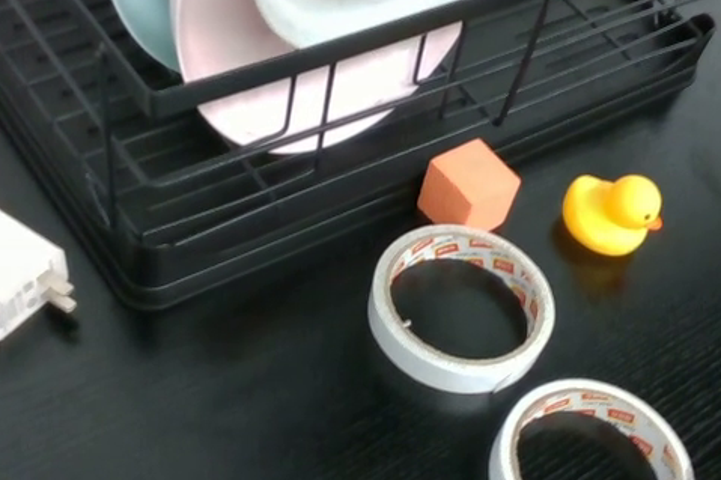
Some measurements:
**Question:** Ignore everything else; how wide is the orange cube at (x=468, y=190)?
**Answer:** 5.0 cm

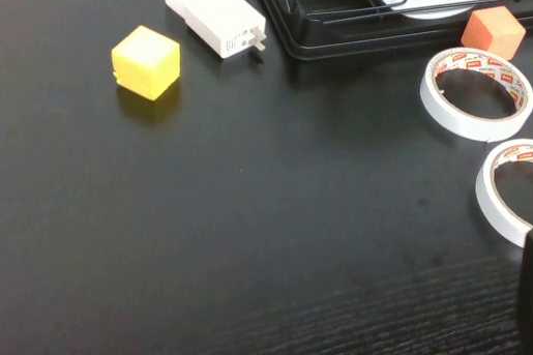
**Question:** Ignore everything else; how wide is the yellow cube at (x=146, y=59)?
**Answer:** 5.5 cm

